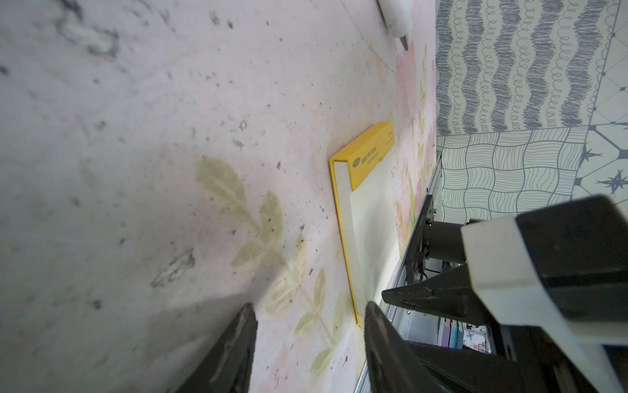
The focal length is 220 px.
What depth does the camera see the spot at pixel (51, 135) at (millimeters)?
49 millimeters

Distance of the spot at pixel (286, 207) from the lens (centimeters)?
11.3 centimeters

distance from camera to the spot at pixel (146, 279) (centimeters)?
6.5 centimeters

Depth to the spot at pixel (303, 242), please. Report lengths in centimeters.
12.6 centimeters

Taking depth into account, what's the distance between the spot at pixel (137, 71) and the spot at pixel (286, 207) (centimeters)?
7.4 centimeters

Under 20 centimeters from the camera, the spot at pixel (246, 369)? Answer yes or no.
yes

